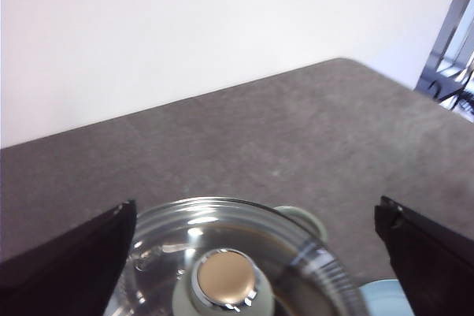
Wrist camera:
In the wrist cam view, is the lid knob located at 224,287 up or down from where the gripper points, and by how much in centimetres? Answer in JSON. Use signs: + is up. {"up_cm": -10.6}
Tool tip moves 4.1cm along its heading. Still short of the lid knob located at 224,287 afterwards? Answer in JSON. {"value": true}
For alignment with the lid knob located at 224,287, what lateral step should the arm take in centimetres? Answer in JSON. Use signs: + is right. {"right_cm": -2.2}
